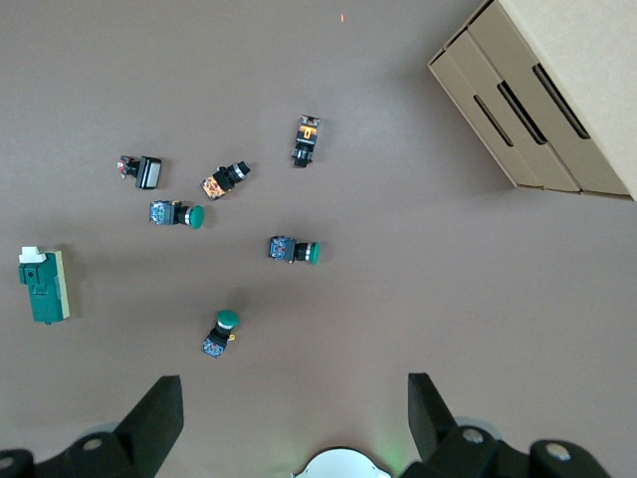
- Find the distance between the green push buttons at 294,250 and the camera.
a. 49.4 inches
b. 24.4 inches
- b.
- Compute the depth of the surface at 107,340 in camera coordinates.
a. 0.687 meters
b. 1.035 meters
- a.
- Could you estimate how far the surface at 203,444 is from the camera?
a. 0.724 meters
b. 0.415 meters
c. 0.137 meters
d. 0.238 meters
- a.
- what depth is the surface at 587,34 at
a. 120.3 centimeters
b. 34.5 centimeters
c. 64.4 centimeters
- b.
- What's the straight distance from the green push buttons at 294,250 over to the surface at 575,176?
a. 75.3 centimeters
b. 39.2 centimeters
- b.
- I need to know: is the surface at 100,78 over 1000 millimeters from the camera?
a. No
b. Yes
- a.
